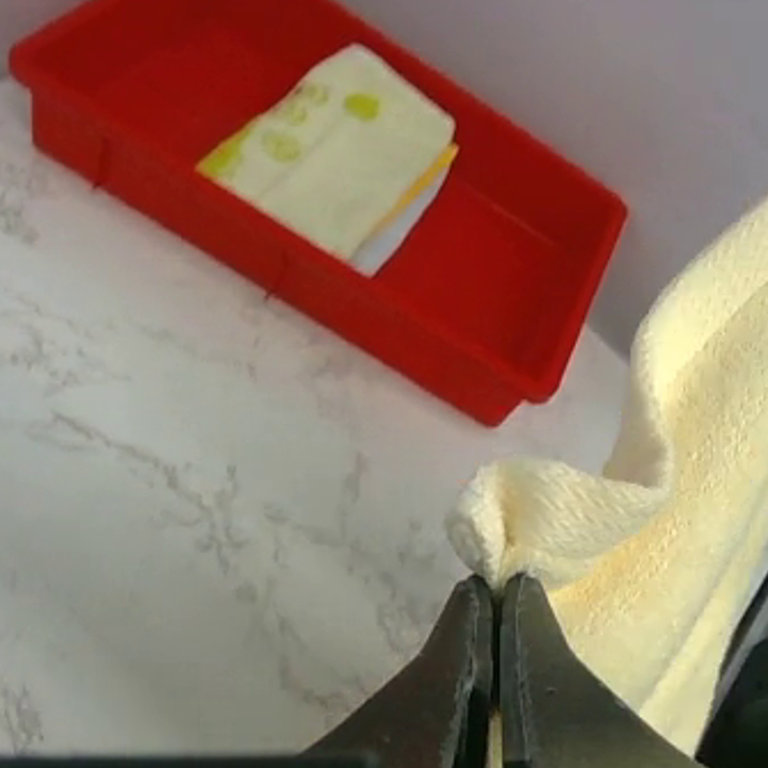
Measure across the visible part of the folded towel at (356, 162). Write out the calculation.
Actual size: about 14.6 cm
Endpoints: (275, 105), (423, 209)
Size in the image = sqrt((423 - 275)^2 + (209 - 105)^2) = 181 px
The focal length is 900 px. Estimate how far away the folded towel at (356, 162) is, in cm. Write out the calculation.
Depth = focal length * actual size / size in the image = 900 * 14.6 / 181 = 72.6 cm
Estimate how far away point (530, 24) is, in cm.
79.8
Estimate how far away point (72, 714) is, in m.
0.482
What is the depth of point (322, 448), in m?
0.642
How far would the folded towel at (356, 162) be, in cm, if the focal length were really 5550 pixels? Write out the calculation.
Depth = focal length * actual size / size in the image = 5550 * 14.6 / 181 = 447.7 cm
